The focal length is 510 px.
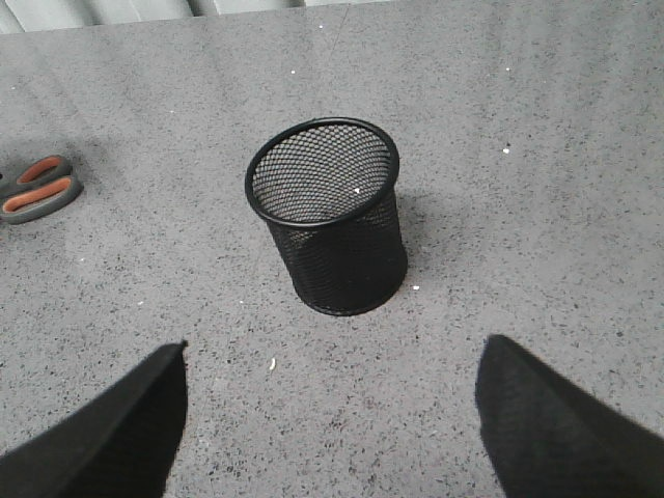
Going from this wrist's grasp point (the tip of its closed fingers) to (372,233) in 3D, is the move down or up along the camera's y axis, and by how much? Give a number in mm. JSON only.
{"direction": "up", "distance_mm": 34}

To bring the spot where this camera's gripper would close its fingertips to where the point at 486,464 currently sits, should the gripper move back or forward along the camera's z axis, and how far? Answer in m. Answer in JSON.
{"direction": "forward", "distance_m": 0.144}

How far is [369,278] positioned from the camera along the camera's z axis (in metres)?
0.313

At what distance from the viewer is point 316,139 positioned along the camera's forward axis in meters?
0.323

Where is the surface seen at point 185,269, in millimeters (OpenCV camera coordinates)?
(-114, 24, 385)

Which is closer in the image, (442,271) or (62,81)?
(442,271)

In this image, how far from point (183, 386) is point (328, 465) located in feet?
0.635

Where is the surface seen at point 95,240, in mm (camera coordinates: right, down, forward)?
(-200, 2, 427)

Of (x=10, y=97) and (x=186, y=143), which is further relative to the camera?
(x=10, y=97)

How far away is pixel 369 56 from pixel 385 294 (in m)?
0.301

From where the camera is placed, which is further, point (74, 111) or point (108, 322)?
point (74, 111)

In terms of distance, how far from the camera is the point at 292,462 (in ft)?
0.914

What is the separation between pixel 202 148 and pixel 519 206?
0.289 meters

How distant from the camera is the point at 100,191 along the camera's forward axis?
1.543ft

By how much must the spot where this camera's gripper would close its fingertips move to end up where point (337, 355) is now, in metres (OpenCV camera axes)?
(0.000, 0.041, 0.199)

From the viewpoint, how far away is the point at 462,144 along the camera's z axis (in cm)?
41.9

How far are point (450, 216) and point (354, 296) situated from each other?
0.338 feet

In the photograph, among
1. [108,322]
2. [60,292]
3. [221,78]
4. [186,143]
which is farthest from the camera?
[221,78]

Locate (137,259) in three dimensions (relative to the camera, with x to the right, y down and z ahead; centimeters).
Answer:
(-15.6, 1.7, 40.2)

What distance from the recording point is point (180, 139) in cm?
49.8

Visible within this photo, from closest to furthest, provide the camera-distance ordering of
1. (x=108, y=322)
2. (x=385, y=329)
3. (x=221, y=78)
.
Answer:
(x=385, y=329), (x=108, y=322), (x=221, y=78)

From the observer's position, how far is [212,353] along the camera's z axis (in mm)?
333

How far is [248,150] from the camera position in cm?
46.6

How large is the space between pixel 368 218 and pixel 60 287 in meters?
0.268

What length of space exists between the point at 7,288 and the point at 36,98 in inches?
11.92

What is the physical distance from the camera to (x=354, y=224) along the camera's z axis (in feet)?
0.881

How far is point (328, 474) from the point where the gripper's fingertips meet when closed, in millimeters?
180
